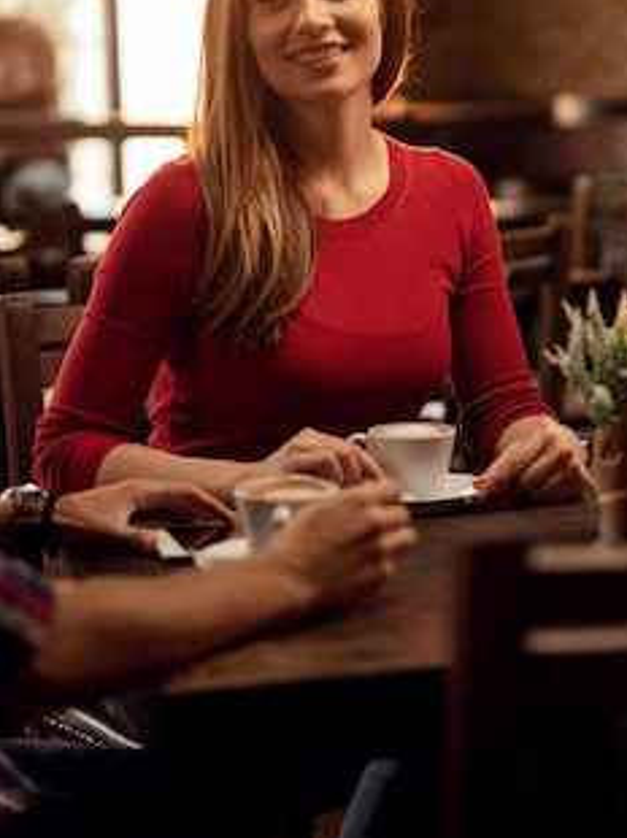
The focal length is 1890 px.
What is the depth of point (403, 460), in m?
1.813
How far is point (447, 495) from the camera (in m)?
1.836
